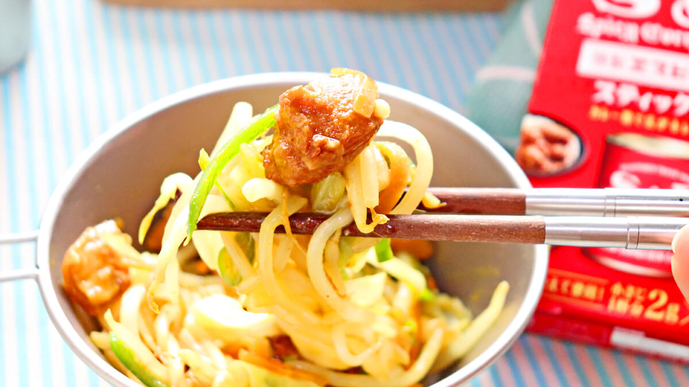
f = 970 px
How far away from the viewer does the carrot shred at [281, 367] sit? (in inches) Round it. about 10 inches
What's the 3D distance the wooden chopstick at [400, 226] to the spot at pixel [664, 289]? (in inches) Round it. about 4 inches
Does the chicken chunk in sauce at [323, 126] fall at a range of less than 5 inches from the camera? no
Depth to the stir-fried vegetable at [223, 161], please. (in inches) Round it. about 9 inches
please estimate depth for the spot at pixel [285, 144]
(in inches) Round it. about 9 inches
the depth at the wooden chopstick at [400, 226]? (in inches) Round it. about 9 inches
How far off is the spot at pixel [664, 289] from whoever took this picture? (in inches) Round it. about 11 inches
